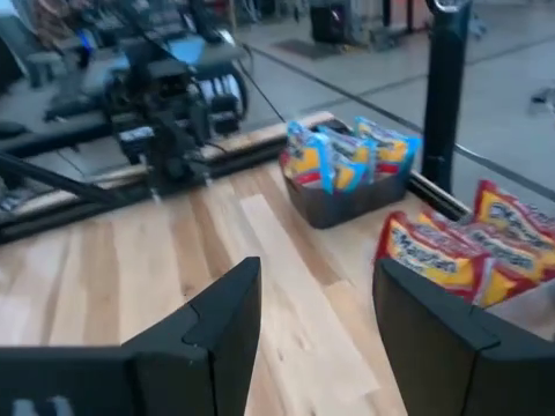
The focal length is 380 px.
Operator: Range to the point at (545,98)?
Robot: 278.1 cm.
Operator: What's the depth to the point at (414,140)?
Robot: 59.0 cm.
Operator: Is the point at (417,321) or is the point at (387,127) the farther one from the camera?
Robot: The point at (387,127).
